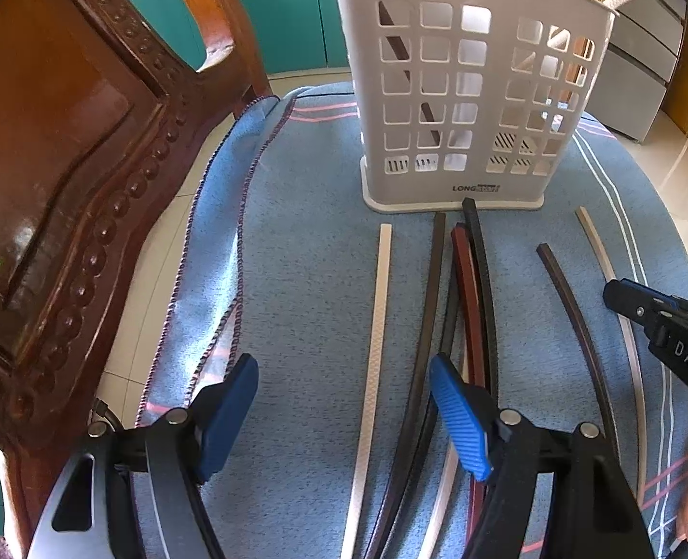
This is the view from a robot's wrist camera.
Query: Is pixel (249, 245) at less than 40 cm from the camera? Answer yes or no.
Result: Yes
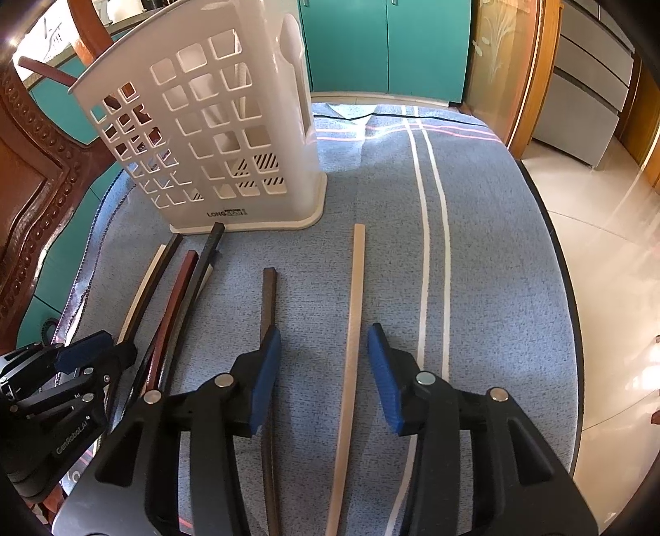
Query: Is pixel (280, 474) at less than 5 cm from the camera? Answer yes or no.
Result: No
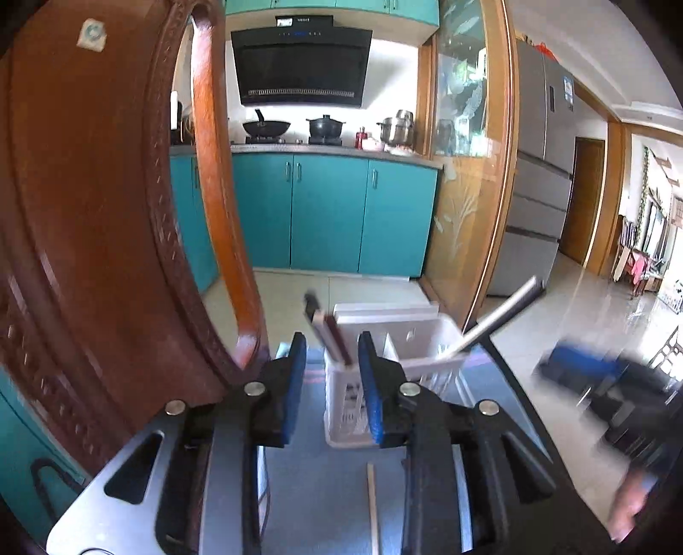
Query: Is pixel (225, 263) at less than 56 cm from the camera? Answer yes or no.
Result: Yes
